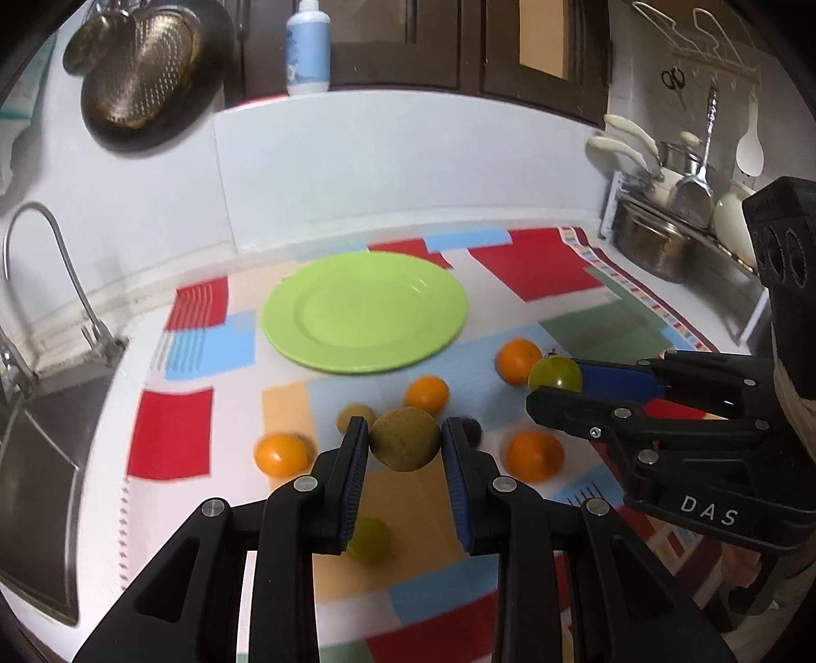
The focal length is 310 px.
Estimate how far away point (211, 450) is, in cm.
20.5
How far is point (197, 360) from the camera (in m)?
0.279
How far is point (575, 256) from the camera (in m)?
0.479
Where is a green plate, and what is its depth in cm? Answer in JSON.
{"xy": [363, 311], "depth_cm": 33.4}
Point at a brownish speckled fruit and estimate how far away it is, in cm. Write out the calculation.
Position in the image: (406, 438)
Edge pixels: (382, 462), (429, 414)
Apparent size = √((429 − 382)² + (462 − 414)²) = 67 px
Actual size ≈ 2.6 cm
Distance = focal length × actual size ÷ apparent size = 310 × 2.6 ÷ 67 = 12.0 cm
